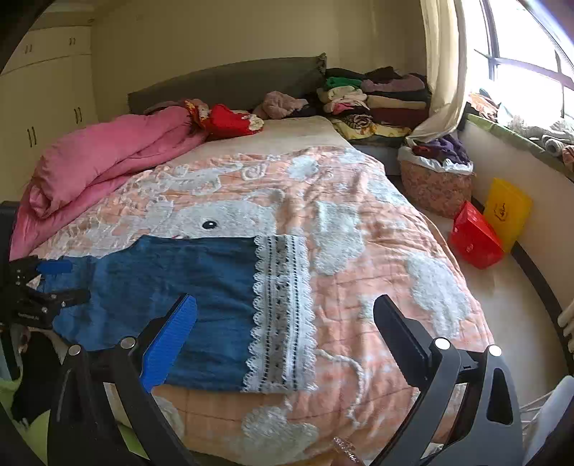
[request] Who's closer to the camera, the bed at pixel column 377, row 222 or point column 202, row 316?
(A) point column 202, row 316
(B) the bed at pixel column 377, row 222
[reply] (A)
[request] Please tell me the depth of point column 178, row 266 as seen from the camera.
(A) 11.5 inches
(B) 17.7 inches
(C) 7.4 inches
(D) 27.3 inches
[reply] (A)
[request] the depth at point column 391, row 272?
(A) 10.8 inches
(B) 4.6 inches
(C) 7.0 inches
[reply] (A)
